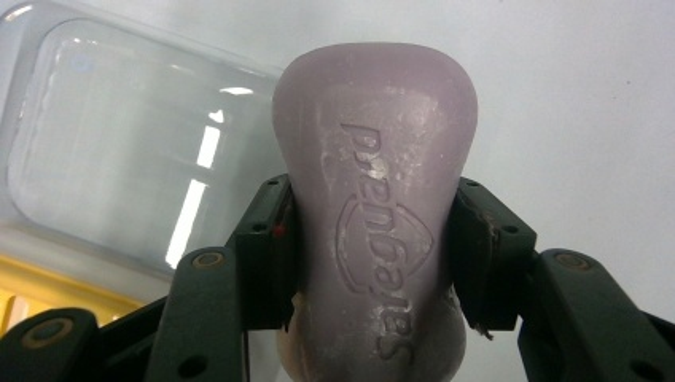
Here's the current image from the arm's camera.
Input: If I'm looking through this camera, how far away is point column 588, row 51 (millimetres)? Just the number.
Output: 140
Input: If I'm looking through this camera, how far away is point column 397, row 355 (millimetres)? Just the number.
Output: 70
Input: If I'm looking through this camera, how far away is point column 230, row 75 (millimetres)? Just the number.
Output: 145
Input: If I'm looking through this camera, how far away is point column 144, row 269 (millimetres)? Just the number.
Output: 151
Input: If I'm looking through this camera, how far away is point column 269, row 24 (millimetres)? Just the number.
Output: 143
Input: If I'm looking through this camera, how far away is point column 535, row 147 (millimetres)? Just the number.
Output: 144
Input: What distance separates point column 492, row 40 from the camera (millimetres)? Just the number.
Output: 141
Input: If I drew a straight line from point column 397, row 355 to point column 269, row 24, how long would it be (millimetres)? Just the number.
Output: 133
